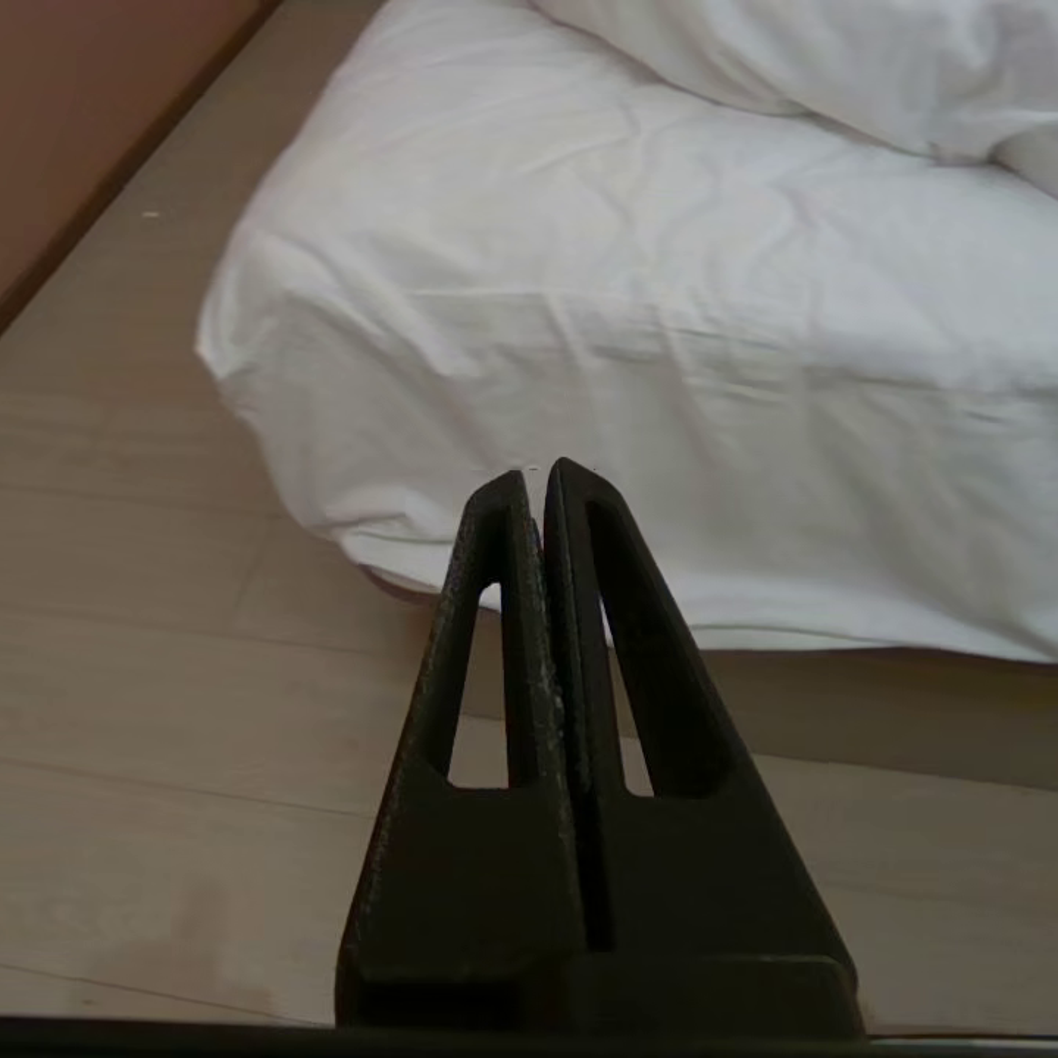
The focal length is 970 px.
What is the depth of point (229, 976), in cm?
87.0
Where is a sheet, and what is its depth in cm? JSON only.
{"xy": [964, 435], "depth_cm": 59.8}
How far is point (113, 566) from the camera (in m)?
1.197
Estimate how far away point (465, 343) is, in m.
0.645
